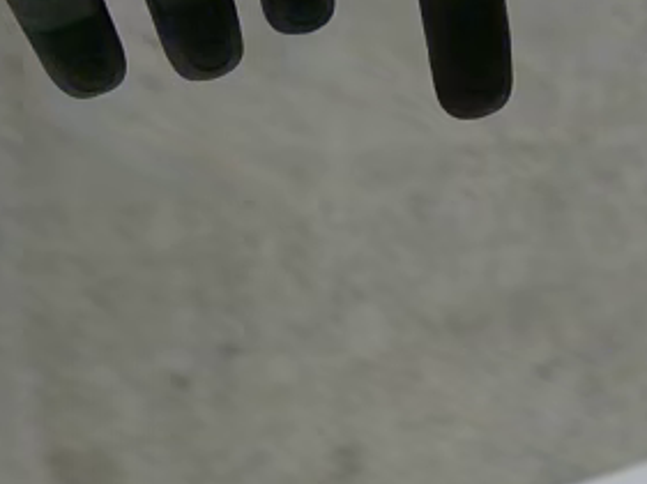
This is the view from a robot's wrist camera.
Input: How far away from the viewer does the point at [399, 286] sit?
Output: Depth: 70.9 cm.
Input: The point at [35, 291] or the point at [341, 1]: which one is farther away from the camera?
Output: The more distant is the point at [341, 1].
Input: Does the camera see the point at [199, 233] at a greater distance than the point at [581, 144]?
Output: no
Input: Next, the distance between the point at [399, 286] and the point at [35, 291].
Output: Roughly 26.3 cm.
Input: What depth does the camera see the point at [206, 174] at?
Output: The depth is 65.1 cm.
Input: distance the point at [206, 174] and the point at [341, 1]
Output: About 17.8 cm apart.
Input: Could you work out the distance between the point at [199, 233] and the point at [581, 144]?
Output: Roughly 36.9 cm in a straight line.
Input: What's the distance from my viewpoint to the point at [12, 409]?
Output: 58.0 cm.
